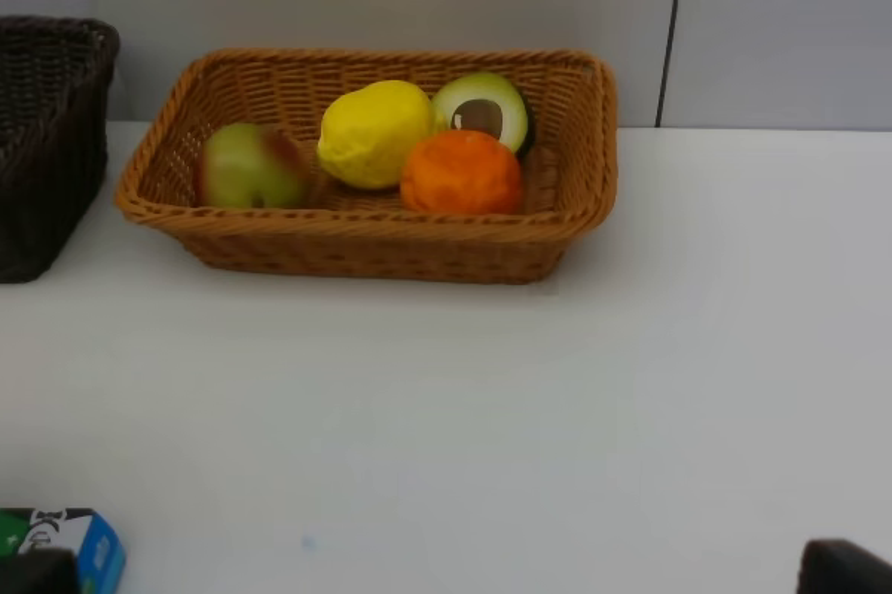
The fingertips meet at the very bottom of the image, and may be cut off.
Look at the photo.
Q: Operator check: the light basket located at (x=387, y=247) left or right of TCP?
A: Left
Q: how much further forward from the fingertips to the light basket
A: About 41.2 centimetres
